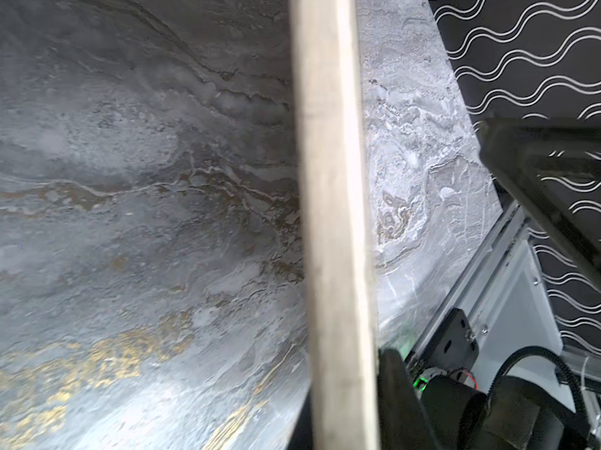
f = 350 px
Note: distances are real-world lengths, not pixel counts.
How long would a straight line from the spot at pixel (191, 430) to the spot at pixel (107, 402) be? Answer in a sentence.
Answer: I'd say 5.7 cm.
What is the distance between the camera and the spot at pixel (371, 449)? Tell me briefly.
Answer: Roughly 5.9 cm.
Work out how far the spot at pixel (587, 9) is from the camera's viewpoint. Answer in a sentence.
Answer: It's roughly 29.5 cm from the lens.
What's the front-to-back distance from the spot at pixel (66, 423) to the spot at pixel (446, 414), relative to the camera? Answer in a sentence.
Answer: It's 9.9 cm deeper.
